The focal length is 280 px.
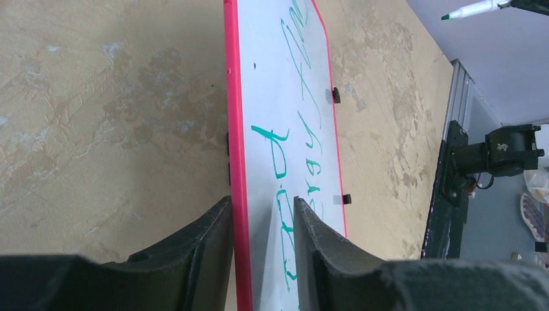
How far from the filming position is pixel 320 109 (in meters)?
0.316

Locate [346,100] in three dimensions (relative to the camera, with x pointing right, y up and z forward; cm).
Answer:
(11.1, 9.5, 45.9)

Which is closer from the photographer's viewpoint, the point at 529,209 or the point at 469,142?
the point at 469,142

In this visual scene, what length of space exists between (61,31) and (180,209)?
19.8cm

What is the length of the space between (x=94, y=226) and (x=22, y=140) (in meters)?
0.090

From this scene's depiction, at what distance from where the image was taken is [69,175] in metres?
0.238

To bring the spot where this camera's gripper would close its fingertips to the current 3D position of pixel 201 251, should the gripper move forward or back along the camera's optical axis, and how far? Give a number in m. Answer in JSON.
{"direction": "back", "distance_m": 0.067}

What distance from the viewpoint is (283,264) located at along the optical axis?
0.166m

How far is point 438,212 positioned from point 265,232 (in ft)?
1.724

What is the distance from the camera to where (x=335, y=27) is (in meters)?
0.478

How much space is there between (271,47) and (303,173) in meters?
0.098

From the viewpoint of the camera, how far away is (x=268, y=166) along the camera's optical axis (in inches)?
6.40

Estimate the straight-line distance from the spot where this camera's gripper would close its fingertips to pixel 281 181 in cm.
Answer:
3.3

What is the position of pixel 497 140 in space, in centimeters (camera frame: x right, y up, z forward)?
(41.3, 3.3, 52.0)

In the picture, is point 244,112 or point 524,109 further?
point 524,109

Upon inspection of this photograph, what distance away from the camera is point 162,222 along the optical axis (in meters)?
0.272

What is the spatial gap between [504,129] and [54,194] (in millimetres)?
680

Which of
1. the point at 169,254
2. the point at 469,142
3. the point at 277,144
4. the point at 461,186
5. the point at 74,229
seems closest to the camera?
the point at 169,254

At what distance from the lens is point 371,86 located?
0.507m

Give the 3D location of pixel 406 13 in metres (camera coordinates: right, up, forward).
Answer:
(0.294, 0.330, 0.632)

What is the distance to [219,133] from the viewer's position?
0.323m

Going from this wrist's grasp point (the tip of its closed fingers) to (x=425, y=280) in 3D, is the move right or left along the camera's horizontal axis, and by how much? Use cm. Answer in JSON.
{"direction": "right", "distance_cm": 2.5}

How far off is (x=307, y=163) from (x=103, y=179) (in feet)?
0.607

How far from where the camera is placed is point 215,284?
3.95 inches

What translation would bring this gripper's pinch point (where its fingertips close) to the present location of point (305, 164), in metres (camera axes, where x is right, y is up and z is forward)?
(0.031, 0.018, 0.085)

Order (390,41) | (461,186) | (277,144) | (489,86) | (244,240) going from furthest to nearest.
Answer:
(489,86) > (461,186) > (390,41) > (277,144) > (244,240)

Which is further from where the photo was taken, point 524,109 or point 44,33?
point 524,109
